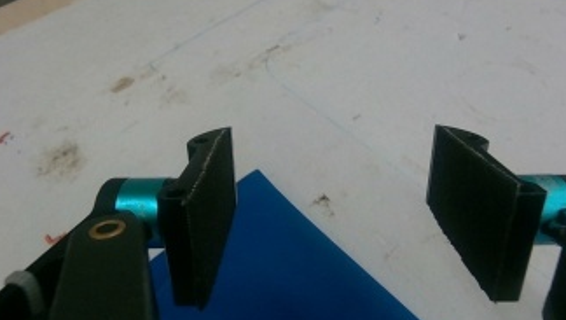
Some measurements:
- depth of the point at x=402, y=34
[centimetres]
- About 26.0 centimetres
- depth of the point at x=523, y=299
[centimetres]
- About 15.0 centimetres
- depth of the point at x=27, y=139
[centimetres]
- About 24.4 centimetres
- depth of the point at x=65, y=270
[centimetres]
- About 6.1 centimetres
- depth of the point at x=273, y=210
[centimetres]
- About 18.3 centimetres
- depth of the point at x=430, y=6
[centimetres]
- About 27.6 centimetres
